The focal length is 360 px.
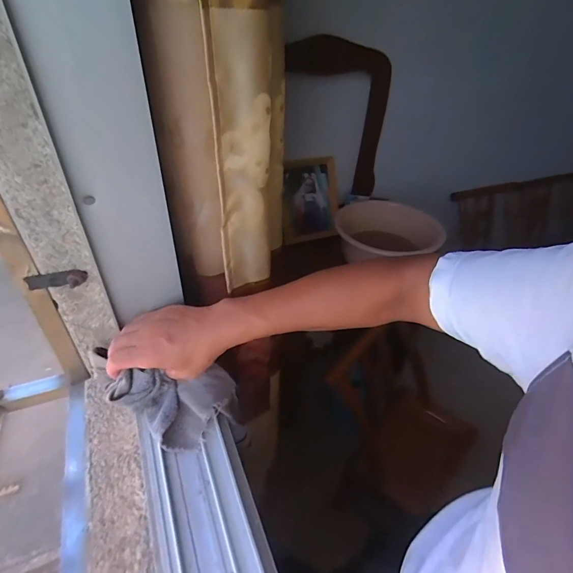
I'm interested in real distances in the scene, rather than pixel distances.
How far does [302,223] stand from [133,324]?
97.1 cm

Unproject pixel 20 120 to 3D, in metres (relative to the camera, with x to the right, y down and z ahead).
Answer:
(-0.236, -0.148, 0.322)

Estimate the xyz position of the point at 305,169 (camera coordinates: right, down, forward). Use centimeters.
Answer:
(6.7, -41.1, 127.5)

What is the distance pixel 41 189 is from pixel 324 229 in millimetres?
1119

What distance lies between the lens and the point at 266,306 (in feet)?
1.34

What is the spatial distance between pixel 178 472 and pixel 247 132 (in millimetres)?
398

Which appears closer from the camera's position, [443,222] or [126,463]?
[126,463]

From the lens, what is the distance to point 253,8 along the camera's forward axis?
1.183ft

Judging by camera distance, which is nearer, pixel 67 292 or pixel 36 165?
pixel 36 165

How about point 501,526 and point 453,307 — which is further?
point 453,307

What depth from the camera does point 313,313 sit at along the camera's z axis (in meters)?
0.41

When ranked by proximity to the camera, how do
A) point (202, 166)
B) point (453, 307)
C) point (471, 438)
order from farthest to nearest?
1. point (471, 438)
2. point (202, 166)
3. point (453, 307)

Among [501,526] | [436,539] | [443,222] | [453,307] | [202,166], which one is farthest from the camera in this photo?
[443,222]

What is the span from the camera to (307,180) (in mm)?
1285

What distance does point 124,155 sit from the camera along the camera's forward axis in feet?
1.15

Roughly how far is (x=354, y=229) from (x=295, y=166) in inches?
12.57

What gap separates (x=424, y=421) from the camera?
122.0 centimetres

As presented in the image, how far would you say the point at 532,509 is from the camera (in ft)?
0.76

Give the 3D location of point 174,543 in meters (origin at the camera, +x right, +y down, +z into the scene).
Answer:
(-0.109, 0.250, 0.353)

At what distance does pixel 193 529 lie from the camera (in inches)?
14.30

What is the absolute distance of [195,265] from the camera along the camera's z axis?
0.58 meters

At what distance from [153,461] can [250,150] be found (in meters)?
0.38

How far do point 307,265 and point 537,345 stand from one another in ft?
3.75
